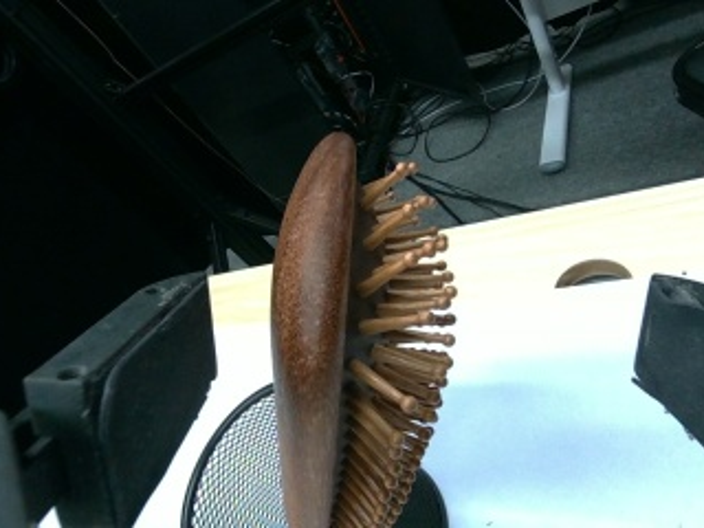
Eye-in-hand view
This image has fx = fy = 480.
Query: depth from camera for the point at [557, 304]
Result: Looking through the camera, the point at [557, 304] is about 11.2 in away.
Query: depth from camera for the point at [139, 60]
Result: Looking through the camera, the point at [139, 60] is about 55.0 in away.
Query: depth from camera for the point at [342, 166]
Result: Looking through the camera, the point at [342, 166] is about 4.1 in away.
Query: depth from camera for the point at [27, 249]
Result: Looking through the camera, the point at [27, 249] is about 48.7 in away.
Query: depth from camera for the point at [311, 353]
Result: Looking through the camera, the point at [311, 353] is about 3.2 in away.
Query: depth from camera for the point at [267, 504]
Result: Looking through the camera, the point at [267, 504] is about 9.6 in away.
